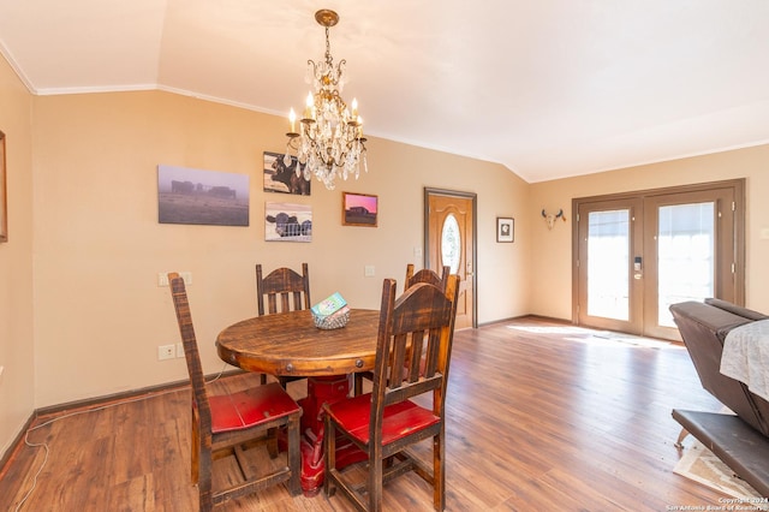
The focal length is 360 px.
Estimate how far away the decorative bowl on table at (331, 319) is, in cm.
207.2
